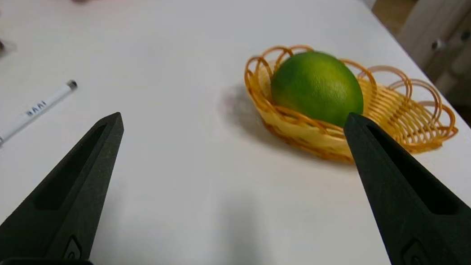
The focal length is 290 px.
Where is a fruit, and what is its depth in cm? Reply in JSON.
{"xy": [317, 86], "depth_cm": 23.3}
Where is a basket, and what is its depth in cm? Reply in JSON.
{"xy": [407, 109], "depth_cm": 24.8}
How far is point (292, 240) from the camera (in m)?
0.221
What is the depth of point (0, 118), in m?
0.281
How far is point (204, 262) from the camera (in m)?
0.205
